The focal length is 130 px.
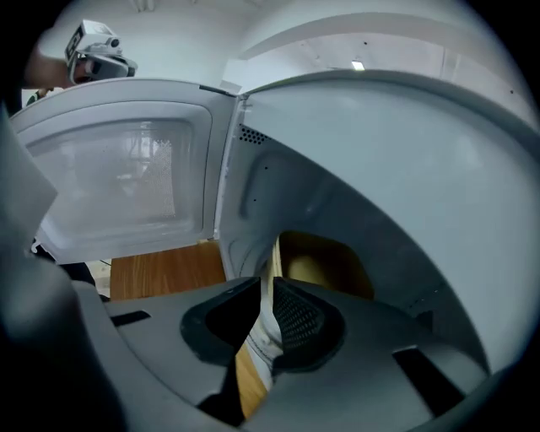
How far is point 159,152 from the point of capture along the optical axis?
0.109 metres

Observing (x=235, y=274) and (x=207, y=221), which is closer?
(x=235, y=274)

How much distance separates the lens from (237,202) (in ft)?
0.668

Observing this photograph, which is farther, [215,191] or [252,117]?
[215,191]

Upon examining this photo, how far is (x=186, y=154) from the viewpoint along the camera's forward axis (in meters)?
0.128

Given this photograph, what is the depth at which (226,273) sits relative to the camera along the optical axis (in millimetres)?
188

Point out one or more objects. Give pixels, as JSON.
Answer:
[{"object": "tan container", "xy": [325, 261]}]

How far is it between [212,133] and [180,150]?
42 mm

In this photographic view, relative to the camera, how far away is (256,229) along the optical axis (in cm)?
23.7

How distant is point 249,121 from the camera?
0.334ft

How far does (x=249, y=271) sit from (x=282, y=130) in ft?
0.587

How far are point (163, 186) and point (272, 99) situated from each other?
0.536ft

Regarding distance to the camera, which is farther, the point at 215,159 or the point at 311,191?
the point at 311,191

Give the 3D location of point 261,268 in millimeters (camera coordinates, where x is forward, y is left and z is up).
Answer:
(181, 14, -80)

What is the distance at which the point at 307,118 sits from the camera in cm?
5.2

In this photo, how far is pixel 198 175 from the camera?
0.152m

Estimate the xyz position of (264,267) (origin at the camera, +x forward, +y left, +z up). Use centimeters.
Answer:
(18.2, 0.9, -7.9)

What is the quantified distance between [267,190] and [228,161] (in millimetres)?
90
